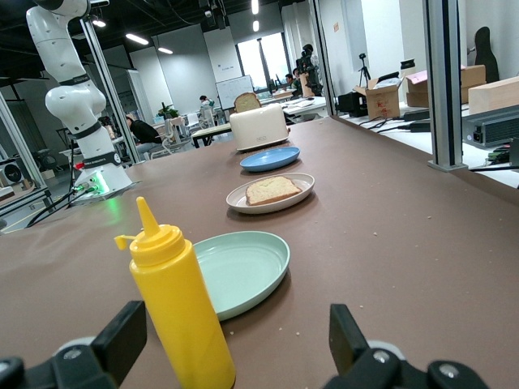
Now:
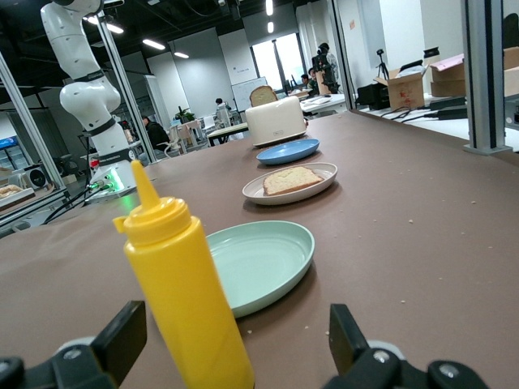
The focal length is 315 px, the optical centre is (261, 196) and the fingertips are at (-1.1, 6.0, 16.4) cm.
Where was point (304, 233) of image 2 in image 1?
[281, 244]
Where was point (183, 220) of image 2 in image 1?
[179, 245]
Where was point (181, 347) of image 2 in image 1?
[175, 347]
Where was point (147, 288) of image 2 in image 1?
[149, 302]
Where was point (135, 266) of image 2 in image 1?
[138, 283]
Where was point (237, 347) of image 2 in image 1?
[221, 346]
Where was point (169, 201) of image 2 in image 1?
[167, 228]
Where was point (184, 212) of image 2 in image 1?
[180, 239]
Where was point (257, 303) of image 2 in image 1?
[239, 308]
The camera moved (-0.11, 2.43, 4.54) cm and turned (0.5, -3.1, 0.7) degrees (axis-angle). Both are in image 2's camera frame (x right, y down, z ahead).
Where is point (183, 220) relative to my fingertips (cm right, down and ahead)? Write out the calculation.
Same point in image 1: (179, 245)
Lens distortion: small
With the camera's turn undone = (179, 245) rotated by (-0.5, 3.1, -0.7) degrees = (197, 248)
Disparity in y = 248 - 220 = 28 px
Pixels from centre = 248 - 196 = 52 px
Depth = (focal length · move down - pixels from centre · move ahead) / disparity = (315 · 2.43 - 52 · 4.54) / 28 = (765.45 - 236.08) / 28 = 529.37 / 28 = 18.9 cm
Right of the camera = (x - centre x) · depth / focal length = (183 - 261) · 18.9 / 315 = -4.7 cm
Down from the camera = (y - centre y) · depth / focal length = (220 - 196) · 18.9 / 315 = 1.4 cm
From the fingertips = (right, down, depth) - fingertips = (-4.7, 1.4, 18.9) - (-1.1, 6.0, 16.4) = (-3.6, -4.6, 2.5) cm
Would the fingertips close on that exact spot? no
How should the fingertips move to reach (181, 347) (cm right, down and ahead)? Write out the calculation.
Same point in image 1: (175, 347)
Lens distortion: small
With the camera's turn undone = (175, 347) rotated by (-0.5, 3.1, -0.7) degrees = (195, 349)
Disparity in x = 195 - 181 = 14 px
Pixels from centre = 195 - 261 = -66 px
Depth = (focal length · move right - pixels from centre · move ahead) / disparity = (315 · (-0.11) - (-66) · 4.54) / 14 = (-34.65 - (-299.64)) / 14 = 264.99 / 14 = 18.9 cm
Right of the camera ≈ -4.9 cm
Down from the camera ≈ 9.2 cm
From the fingertips = (right, down, depth) - fingertips = (-4.9, 9.2, 18.9) - (-1.1, 6.0, 16.4) = (-3.8, 3.2, 2.5) cm
Would the fingertips close on that exact spot? no
